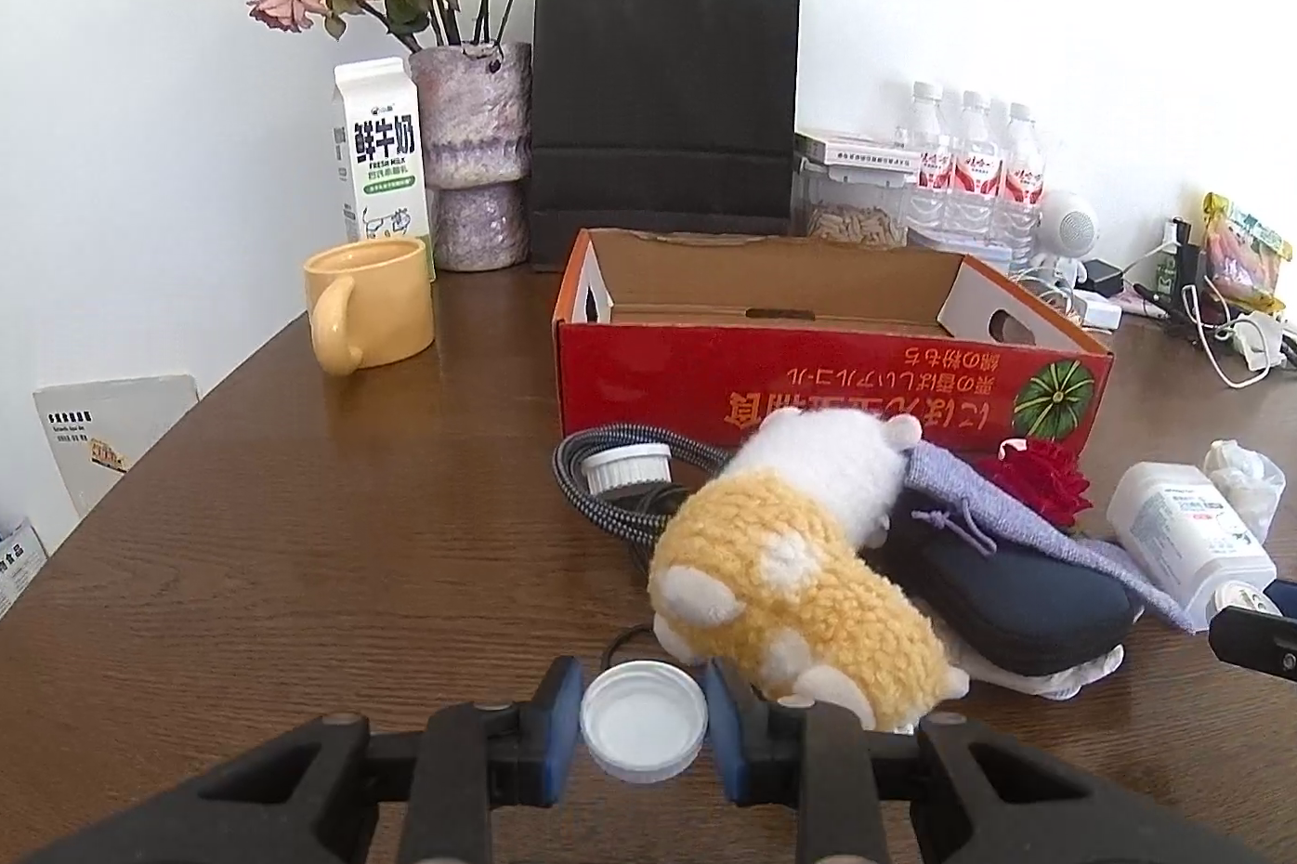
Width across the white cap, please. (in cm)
The breadth of the white cap is about 2.2 cm.

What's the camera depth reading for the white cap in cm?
The distance from the camera to the white cap is 11.5 cm.

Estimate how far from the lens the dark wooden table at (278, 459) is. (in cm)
Along the camera's viewing axis, the dark wooden table is 36.2 cm out.

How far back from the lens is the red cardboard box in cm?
The distance from the camera to the red cardboard box is 34.6 cm.

